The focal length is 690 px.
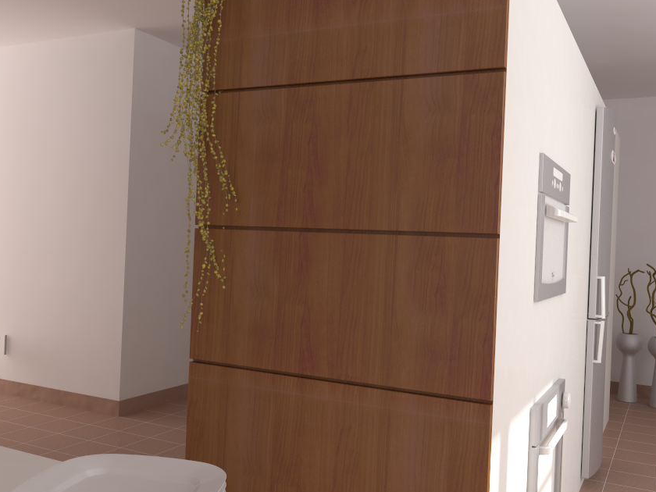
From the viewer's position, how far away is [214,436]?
2.02 metres

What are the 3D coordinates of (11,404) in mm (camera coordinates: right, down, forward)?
(-2125, 1061, 4616)

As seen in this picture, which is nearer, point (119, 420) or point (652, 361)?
point (119, 420)

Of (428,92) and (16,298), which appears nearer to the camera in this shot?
(428,92)

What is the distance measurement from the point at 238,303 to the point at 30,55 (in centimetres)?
373

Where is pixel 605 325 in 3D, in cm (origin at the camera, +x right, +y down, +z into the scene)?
(146, 42, 367)

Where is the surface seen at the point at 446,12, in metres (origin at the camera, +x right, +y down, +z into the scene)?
(0.29, -0.58, 1.73)

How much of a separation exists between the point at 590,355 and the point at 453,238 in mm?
2075

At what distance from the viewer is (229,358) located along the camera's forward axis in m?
2.00

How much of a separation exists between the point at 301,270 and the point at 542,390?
99cm

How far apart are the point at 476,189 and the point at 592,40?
3.16 meters

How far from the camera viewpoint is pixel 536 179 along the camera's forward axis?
209 centimetres

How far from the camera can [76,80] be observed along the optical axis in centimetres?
464

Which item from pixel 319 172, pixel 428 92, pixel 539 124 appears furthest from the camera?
pixel 539 124

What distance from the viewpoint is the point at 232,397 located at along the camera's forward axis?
78.5 inches

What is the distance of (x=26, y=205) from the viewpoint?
484 cm

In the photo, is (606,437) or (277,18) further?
(606,437)

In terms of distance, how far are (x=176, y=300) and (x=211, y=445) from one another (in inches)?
117

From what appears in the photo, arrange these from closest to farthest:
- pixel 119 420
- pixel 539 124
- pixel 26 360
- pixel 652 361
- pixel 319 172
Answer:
pixel 319 172
pixel 539 124
pixel 119 420
pixel 26 360
pixel 652 361

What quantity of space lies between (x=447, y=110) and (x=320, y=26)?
1.45 ft

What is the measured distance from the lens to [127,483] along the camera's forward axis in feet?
2.83

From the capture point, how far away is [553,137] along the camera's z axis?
92.0 inches

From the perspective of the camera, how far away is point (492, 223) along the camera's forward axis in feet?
5.48
